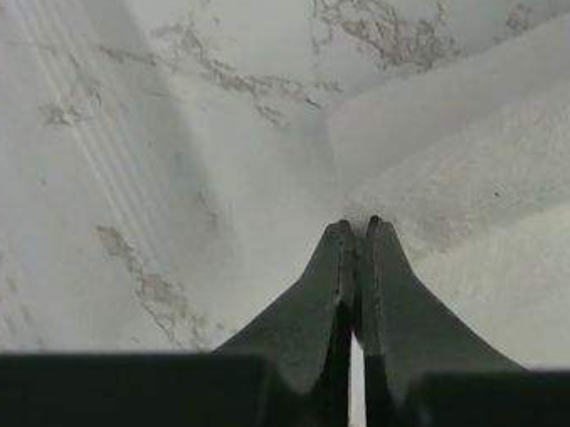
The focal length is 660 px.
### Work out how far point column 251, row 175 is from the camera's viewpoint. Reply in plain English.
Relative to the camera, point column 251, row 175 sits at a depth of 0.303 m.

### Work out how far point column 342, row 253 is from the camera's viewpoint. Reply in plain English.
Relative to the camera, point column 342, row 253 sits at a depth of 0.122 m.

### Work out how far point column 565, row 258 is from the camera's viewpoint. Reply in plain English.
Relative to the camera, point column 565, row 258 sits at a depth of 0.259 m.

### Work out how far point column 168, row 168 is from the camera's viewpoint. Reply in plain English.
Relative to the camera, point column 168, row 168 sits at a depth of 0.313 m.

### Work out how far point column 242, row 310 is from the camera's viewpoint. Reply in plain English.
Relative to the camera, point column 242, row 310 sits at a depth of 0.307 m.

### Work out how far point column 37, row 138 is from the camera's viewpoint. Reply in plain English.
Relative to the camera, point column 37, row 138 sits at a depth of 0.329 m.

